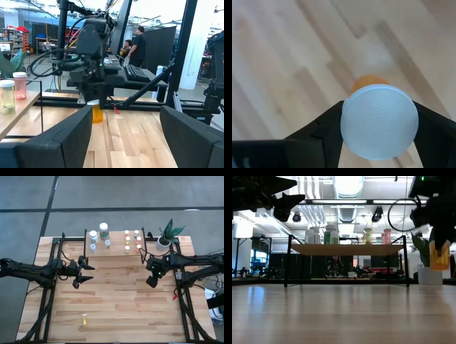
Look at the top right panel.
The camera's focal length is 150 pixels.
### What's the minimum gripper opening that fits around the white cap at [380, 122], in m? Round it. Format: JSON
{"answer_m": 0.05}

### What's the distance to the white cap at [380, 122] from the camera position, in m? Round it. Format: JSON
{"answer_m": 0.08}

